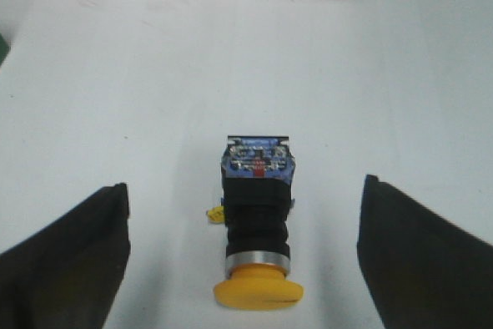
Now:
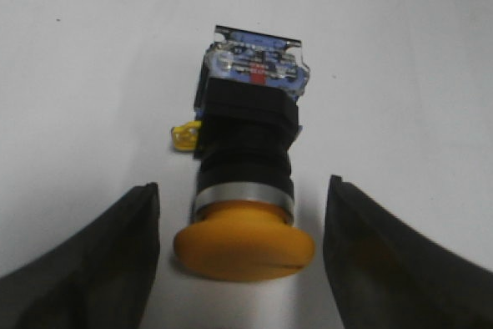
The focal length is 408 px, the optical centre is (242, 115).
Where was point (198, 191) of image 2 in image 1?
[227, 256]
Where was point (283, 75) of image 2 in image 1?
[276, 167]
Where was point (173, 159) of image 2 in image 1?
[213, 229]
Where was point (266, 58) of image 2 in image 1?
[263, 156]
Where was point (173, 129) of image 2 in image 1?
[207, 212]
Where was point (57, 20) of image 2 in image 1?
[126, 136]
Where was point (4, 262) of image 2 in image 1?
[116, 311]
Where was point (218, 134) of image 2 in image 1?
[236, 215]
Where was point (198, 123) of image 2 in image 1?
[222, 207]
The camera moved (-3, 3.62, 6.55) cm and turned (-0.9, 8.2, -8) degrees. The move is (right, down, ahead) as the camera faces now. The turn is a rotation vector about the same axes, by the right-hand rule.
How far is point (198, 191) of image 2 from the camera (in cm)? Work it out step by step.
Match in image 1: (227, 256)
Lens distortion: small
Without the rotation = (227, 256) rotated by (0.9, -8.2, 8) degrees = (149, 244)
Disparity in y = 244 − 191 = 53 px
Pixels from centre = 244 − 115 = 129 px
Depth = (focal length × move down − pixels from centre × move ahead) ÷ disparity = (408 × 3.62 − 129 × 6.55) ÷ 53 = (1476.96 − 844.95) ÷ 53 = 632.01 ÷ 53 = 11.9 cm
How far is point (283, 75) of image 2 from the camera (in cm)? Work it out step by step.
Match in image 1: (276, 167)
Lens distortion: small
Without the rotation = (276, 167) rotated by (0.9, -8.2, 8) degrees = (211, 161)
Disparity in y = 161 − 75 = 86 px
Pixels from centre = 161 − 115 = 46 px
Depth = (focal length × move down − pixels from centre × move ahead) ÷ disparity = (408 × 3.62 − 46 × 6.55) ÷ 86 = (1476.96 − 301.3) ÷ 86 = 1175.66 ÷ 86 = 13.7 cm
